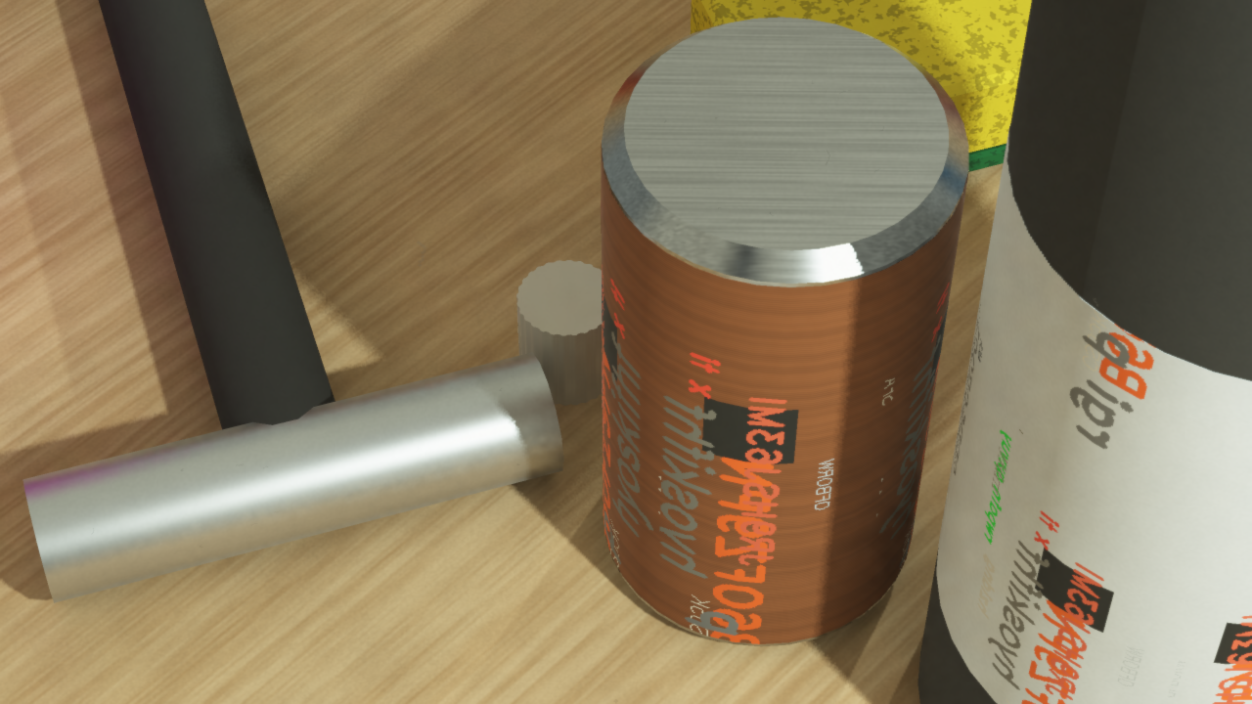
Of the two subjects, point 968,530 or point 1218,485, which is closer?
point 1218,485

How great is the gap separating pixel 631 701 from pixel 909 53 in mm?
174

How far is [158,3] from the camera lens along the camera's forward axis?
61.7 centimetres

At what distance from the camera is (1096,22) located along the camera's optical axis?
0.353m

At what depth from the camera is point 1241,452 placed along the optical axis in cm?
39.0

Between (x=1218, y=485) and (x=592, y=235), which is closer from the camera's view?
(x=1218, y=485)

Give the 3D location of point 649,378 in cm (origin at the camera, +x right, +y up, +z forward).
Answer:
(0.4, -0.5, 47.5)

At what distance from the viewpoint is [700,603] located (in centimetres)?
51.9

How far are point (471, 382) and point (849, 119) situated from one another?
12.1 centimetres

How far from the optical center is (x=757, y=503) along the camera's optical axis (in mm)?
488

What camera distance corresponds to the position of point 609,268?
0.470 metres

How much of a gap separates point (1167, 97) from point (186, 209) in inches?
11.30

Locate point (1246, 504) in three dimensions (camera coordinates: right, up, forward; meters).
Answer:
(0.097, -0.024, 0.399)

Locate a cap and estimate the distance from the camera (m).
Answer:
(563, 328), 0.554 m

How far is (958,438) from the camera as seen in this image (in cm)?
46.7

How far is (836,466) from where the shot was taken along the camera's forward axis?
48.2cm

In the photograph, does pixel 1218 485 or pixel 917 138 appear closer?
pixel 1218 485

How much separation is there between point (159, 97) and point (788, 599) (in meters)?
0.198
